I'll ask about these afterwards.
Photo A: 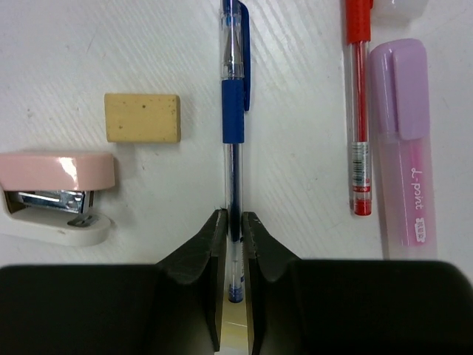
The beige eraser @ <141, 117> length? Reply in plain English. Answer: Physically, the beige eraser @ <141, 117> is about 1.3 inches in length.
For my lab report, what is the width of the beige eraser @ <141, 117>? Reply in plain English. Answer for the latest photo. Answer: Measured across, the beige eraser @ <141, 117> comes to 0.8 inches.
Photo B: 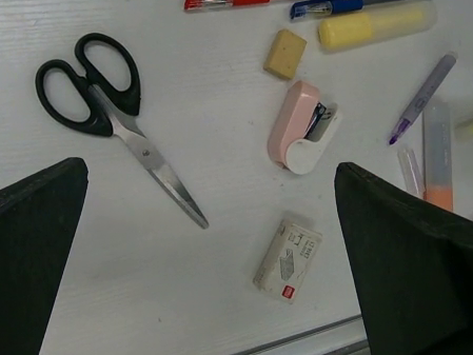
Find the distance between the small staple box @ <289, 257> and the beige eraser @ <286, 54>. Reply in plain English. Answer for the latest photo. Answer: The actual distance between the small staple box @ <289, 257> and the beige eraser @ <286, 54> is close to 5.9 inches.
